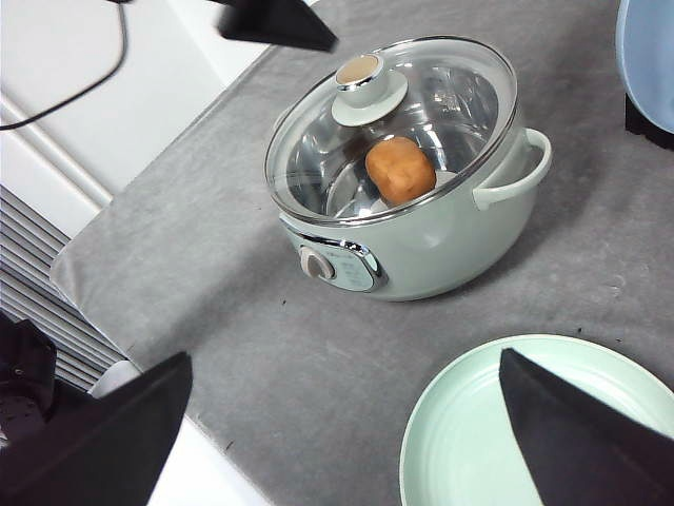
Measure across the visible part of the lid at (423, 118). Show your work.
True span ≈ 23.9 cm
Endpoints: (266, 175), (515, 86)
Span in pixels = √((515 − 266)² + (175 − 86)²) = 264 px
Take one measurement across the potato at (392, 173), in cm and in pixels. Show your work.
True span ≈ 5.5 cm
Endpoints: (375, 184), (424, 154)
Span in pixels = √((424 − 375)² + (184 − 154)²) = 57 px
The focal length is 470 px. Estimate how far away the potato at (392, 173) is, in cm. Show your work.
Depth = focal length × true span ÷ span in pixels = 470 × 5.5 ÷ 57 = 45.4 cm
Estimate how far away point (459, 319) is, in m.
0.439
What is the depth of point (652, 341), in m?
0.364
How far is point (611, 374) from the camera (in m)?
0.349
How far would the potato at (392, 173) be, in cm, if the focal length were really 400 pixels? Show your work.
Depth = focal length × true span ÷ span in pixels = 400 × 5.5 ÷ 57 = 38.6 cm
